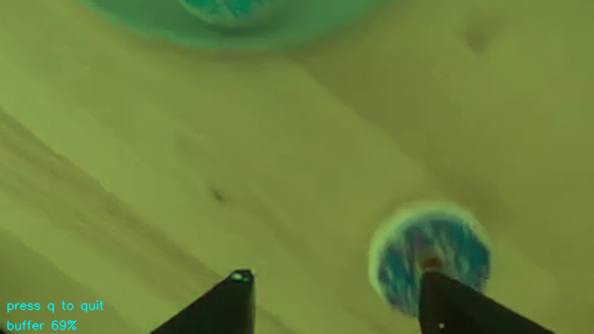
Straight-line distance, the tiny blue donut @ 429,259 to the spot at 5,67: 19 centimeters.
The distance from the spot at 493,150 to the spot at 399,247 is 6 centimeters.
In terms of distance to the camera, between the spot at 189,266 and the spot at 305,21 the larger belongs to the spot at 189,266.
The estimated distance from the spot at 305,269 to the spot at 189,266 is 5 centimeters.
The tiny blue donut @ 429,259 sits 20 centimeters from the camera.
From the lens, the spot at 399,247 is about 20 centimeters away.
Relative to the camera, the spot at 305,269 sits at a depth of 22 centimeters.
